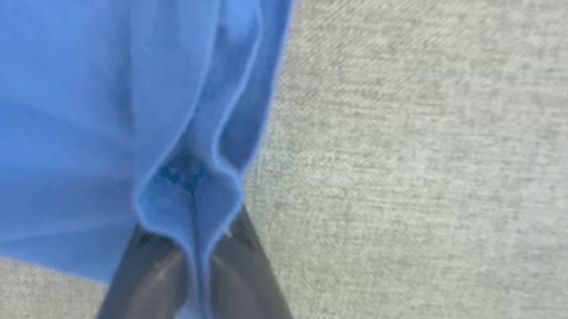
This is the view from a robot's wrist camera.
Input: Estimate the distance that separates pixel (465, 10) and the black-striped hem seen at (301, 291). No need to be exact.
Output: Not visible.
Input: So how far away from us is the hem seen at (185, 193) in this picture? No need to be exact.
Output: Roughly 9 centimeters.
